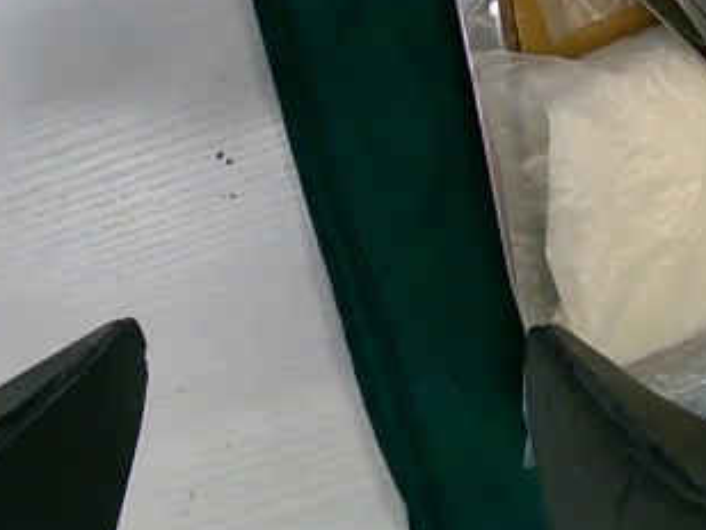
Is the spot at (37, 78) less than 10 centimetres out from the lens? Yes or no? No
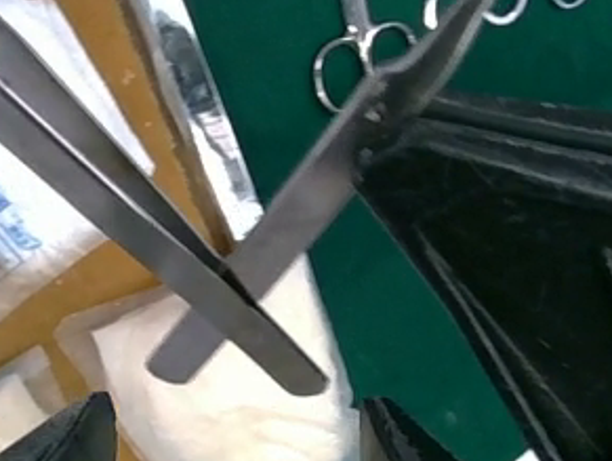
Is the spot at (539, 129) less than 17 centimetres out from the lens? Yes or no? Yes
